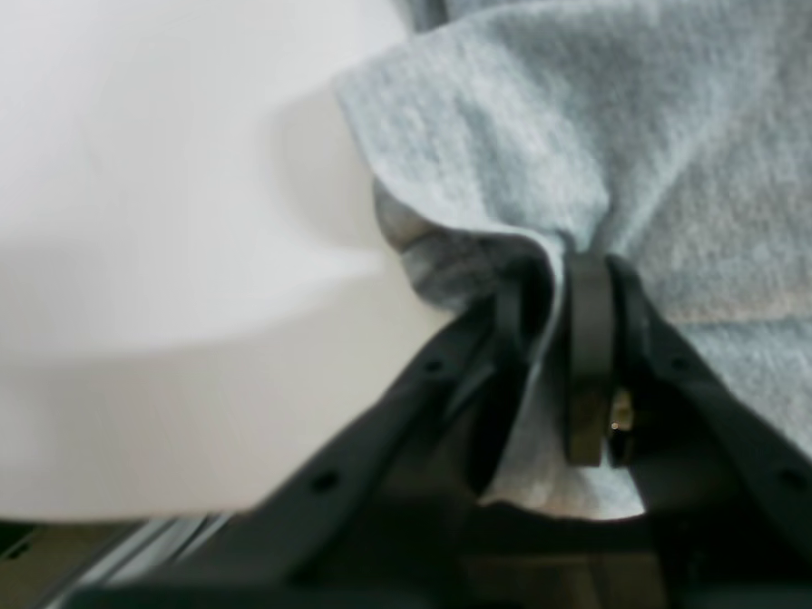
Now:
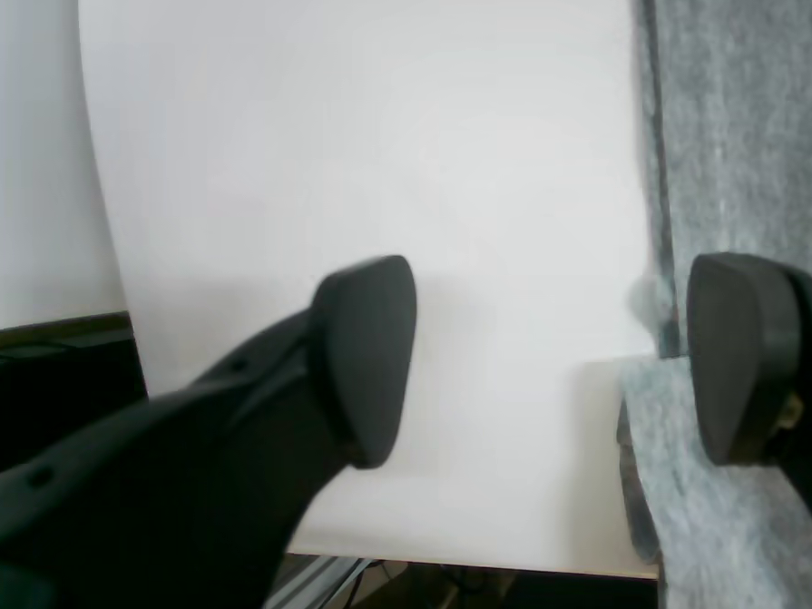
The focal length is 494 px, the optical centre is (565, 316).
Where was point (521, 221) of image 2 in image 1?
out of view
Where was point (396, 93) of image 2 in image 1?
out of view
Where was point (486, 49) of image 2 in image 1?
out of view
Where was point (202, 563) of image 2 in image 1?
on the gripper
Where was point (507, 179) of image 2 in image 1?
out of view
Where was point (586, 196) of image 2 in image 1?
out of view
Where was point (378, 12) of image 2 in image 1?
out of view
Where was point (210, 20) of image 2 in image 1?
out of view
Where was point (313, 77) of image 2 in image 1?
out of view
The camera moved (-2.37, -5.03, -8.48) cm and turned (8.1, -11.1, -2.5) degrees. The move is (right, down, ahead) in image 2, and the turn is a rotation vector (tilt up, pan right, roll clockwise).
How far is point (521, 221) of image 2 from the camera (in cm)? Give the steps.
In image 1: out of view, so can't triangulate
Depth by eye: about 21.8 cm
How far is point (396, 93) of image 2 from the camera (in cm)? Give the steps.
In image 1: out of view, so can't triangulate
Depth by eye: about 23.3 cm
